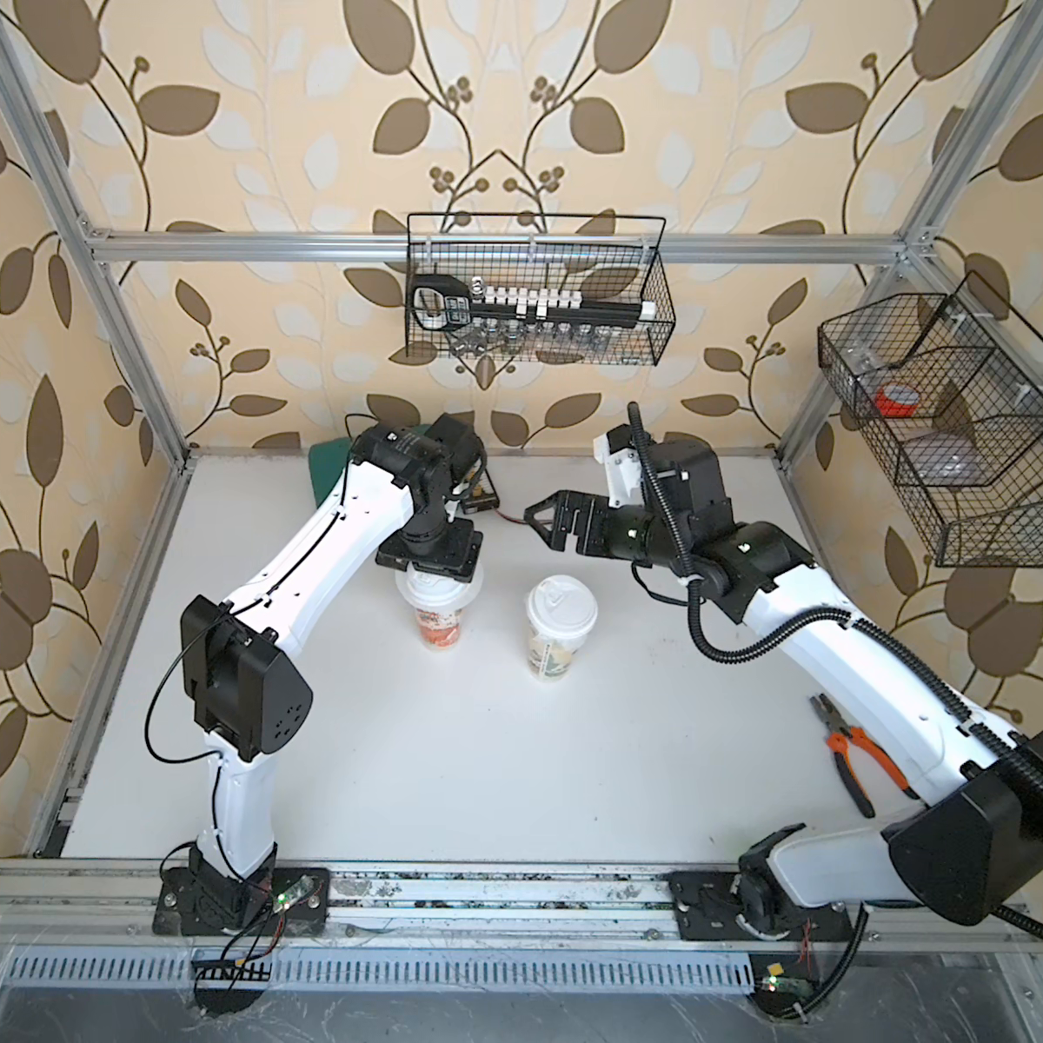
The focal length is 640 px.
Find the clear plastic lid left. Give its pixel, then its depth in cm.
(438, 733), 88.4 cm
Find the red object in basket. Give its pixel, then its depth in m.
(893, 400), 0.827 m
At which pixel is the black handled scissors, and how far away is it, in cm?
(449, 286), 81.5 cm
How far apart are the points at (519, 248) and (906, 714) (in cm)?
74.4
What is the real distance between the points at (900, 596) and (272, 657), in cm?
96.5
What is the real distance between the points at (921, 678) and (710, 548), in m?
0.171
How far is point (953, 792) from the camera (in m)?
0.409
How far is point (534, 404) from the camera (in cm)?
118.5
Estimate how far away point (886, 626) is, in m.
1.006
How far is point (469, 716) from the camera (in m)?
0.909
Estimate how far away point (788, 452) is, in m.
1.246
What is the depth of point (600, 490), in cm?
69.0
